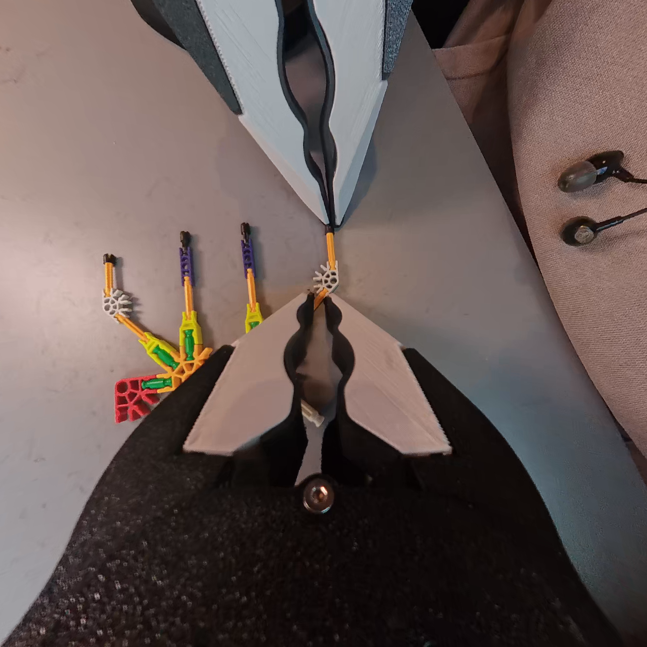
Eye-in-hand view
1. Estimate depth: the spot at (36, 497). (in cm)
15.1 cm
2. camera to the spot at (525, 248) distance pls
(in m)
0.153 m
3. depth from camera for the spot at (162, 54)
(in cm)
17.3 cm
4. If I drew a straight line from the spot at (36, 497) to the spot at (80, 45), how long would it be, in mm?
278 mm
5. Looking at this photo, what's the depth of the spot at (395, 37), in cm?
9.5 cm
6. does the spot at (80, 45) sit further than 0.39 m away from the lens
No
